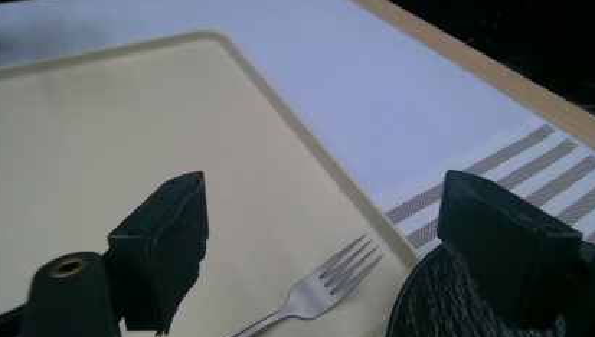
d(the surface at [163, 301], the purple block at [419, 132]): No purple block visible.
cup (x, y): Not found.
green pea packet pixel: Green pea packet not visible.
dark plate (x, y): [438, 306]
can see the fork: Yes.
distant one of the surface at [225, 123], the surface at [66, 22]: The surface at [66, 22].
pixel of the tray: [98, 127]
